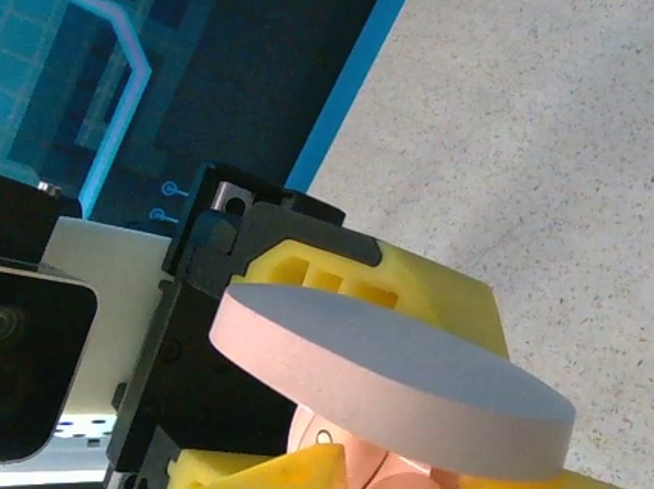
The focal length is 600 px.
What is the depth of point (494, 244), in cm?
49.3
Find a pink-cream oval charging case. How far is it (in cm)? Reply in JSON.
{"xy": [410, 390], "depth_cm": 7.0}
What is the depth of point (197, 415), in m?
0.156
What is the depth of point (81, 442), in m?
0.432
